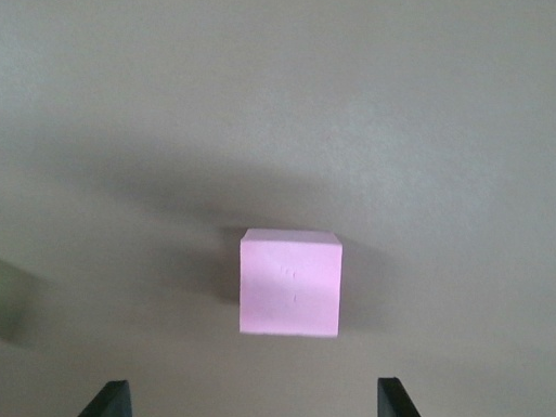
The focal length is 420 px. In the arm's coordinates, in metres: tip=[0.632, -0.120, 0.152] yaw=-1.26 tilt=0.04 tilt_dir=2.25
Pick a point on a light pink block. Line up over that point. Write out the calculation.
Light pink block: at (291, 282)
Where the gripper would land: (269, 305)
Offset right in the image ≈ 0.013 m
Offset up in the image ≈ 0.016 m
Image right, in the arm's axes = (cos(yaw), sin(yaw)) = (cos(-1.26), sin(-1.26)) = (0.306, -0.952)
Image up, in the arm's axes = (-sin(yaw), cos(yaw)) = (0.952, 0.306)
Move = offset right × image right + offset up × image up = 0.013 × (0.306, -0.952) + 0.016 × (0.952, 0.306) = (0.019, -0.007) m
Target = tip + move = (0.632, -0.120) + (0.019, -0.007) = (0.651, -0.127) m
Length of the move = √(0.019² + (-0.007)²) = 0.02025 m
Lined up to begin with (within 0.02 m)? 0.02025 ≥ 0.02, so no
